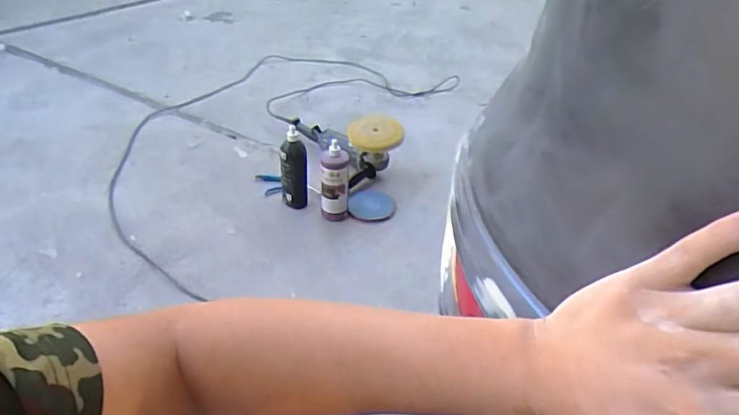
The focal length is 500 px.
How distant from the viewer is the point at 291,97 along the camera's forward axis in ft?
6.472

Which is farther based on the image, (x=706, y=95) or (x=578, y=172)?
(x=578, y=172)

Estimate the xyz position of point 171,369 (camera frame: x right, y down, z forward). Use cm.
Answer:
(-12.5, 10.3, 31.7)

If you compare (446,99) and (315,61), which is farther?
(315,61)

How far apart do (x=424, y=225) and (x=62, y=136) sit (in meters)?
1.381

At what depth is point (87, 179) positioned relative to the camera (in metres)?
1.592

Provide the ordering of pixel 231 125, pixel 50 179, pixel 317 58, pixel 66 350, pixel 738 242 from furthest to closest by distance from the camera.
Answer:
1. pixel 317 58
2. pixel 231 125
3. pixel 50 179
4. pixel 66 350
5. pixel 738 242

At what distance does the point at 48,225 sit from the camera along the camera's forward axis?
1384mm

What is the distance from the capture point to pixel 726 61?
21.7 centimetres

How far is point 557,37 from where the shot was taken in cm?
33.6

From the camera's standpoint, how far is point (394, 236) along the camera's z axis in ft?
4.654

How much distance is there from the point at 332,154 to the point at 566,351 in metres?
1.131

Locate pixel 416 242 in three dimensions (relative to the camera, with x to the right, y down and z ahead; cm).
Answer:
(13.3, 9.8, 140.7)

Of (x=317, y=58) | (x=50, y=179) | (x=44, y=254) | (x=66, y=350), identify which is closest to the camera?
(x=66, y=350)

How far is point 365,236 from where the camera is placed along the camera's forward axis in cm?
141.2

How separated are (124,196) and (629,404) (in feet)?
5.145

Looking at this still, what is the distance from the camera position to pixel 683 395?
21.6 cm

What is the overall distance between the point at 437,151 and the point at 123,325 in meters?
1.657

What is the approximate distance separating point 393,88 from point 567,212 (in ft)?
6.034

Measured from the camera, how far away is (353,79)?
7.065 ft

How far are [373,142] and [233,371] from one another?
124.6 cm

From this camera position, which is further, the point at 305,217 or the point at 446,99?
the point at 446,99

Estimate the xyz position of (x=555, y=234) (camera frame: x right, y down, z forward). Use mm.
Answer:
(115, 17, 309)
